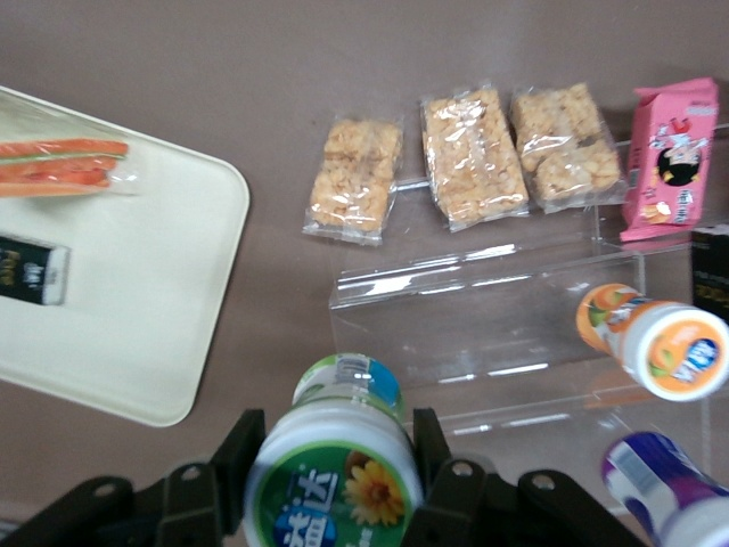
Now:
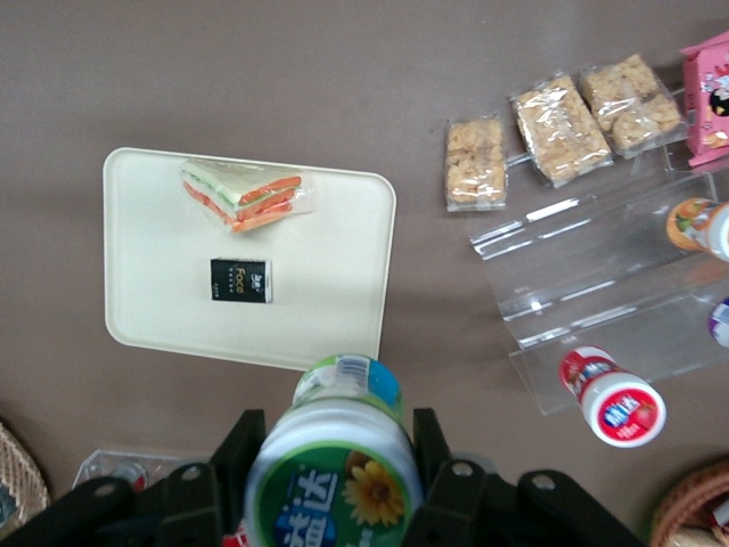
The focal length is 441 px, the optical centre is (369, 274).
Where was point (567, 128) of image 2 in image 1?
[480, 156]
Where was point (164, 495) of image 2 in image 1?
on the gripper
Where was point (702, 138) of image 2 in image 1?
[640, 207]
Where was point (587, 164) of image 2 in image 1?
[496, 209]
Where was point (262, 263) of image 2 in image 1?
[47, 250]
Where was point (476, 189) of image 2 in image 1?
[345, 211]
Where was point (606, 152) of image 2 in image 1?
[521, 198]
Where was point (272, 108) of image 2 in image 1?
[104, 42]
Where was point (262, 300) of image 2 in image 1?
[38, 300]
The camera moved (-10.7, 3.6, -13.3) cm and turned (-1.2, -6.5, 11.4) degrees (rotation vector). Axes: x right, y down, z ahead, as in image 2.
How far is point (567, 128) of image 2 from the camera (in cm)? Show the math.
Match in image 1: (480, 156)
Lens distortion: small
Without the rotation = (480, 156) rotated by (1.2, 6.5, -11.4) degrees = (508, 116)
Shift in x = 508 − 567 = -59 px
Pixels from centre = 508 − 369 = 139 px
Depth = (focal length × move right − pixels from centre × move ahead) / shift = (441 × (-10.7) − 139 × (-13.3)) / (-59) = (-4718.7 − (-1848.7)) / (-59) = -2870 / (-59) = 48.6 cm
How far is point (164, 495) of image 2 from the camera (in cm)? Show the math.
Match in image 1: it moves with the camera, so can't triangulate
Depth ≈ 9.7 cm
